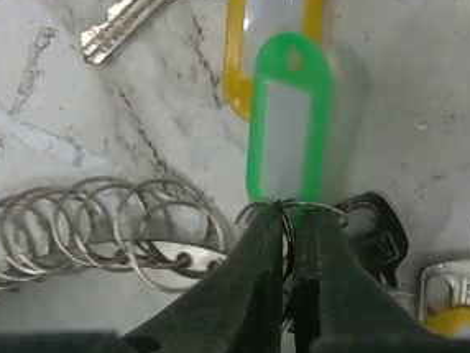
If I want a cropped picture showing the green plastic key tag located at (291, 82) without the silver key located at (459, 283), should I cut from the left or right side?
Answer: right
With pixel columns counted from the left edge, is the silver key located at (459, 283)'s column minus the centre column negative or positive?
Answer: positive
